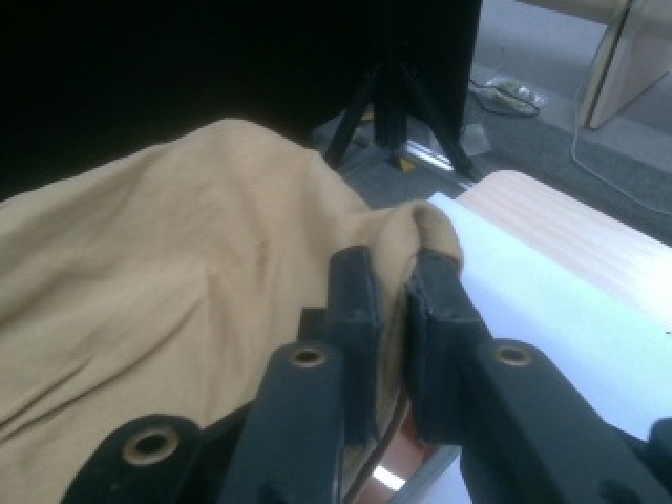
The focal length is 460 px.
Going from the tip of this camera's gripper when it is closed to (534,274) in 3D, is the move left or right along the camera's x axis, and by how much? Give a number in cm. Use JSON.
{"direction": "right", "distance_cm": 13.7}

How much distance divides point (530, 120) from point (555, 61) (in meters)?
0.470

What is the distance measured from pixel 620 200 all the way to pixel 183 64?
1.240 meters

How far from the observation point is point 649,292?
340 millimetres

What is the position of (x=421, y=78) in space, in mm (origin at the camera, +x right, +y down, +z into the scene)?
(245, -500, 1310)

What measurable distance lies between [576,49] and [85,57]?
75.10 inches

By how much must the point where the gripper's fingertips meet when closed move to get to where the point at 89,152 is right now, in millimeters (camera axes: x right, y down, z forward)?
(-538, -220, 868)

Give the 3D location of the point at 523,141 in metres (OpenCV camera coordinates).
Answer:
(0.638, -0.374, 1.534)

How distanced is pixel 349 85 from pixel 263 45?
0.349m

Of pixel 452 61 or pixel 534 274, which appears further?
pixel 452 61

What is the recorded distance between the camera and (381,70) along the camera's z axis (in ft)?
4.322

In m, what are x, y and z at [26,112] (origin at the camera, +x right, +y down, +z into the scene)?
(-0.582, -0.263, 0.861)

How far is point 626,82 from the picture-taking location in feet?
4.952

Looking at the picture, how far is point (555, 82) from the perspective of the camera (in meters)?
1.764

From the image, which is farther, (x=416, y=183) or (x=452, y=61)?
(x=416, y=183)

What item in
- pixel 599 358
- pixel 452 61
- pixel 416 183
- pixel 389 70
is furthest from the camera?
pixel 416 183

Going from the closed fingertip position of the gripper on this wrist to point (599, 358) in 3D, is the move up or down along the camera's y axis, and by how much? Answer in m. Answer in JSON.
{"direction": "down", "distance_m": 0.061}

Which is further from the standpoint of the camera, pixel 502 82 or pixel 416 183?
pixel 502 82

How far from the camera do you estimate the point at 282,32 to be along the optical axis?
3.727 ft

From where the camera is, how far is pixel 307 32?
1.183m

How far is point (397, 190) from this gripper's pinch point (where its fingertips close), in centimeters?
135.6

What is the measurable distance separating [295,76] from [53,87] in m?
0.594

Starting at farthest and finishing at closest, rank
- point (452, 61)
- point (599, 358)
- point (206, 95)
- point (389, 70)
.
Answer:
point (389, 70)
point (452, 61)
point (206, 95)
point (599, 358)

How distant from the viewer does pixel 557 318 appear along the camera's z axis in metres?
0.309

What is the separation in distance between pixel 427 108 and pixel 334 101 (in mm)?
282

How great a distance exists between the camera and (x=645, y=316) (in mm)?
326

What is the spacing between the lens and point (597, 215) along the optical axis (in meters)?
0.400
